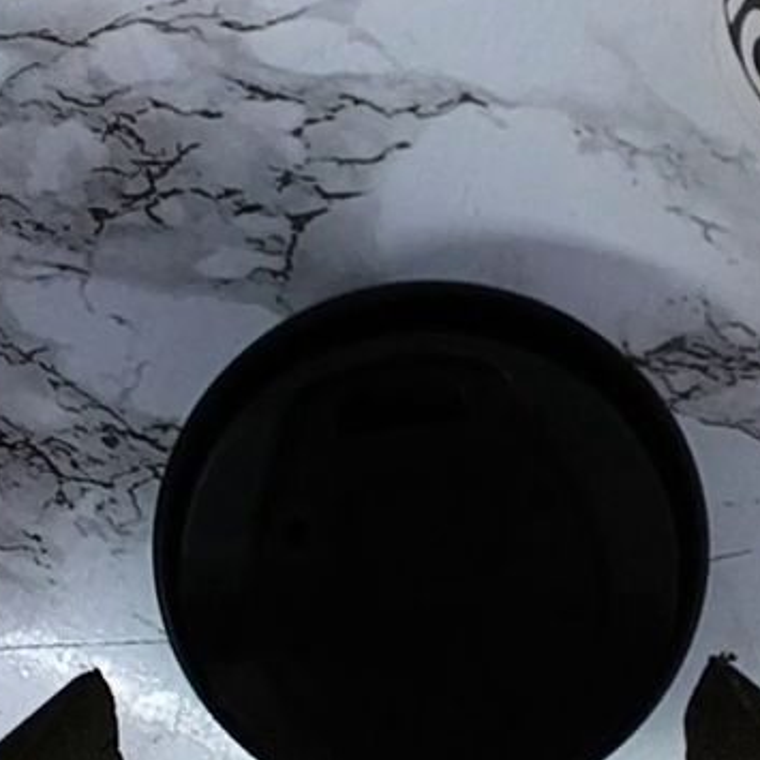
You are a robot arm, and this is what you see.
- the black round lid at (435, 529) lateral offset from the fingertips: 0.5cm to the right
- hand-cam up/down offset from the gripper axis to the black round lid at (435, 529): 2.1cm up
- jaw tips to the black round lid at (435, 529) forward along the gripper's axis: 1.8cm
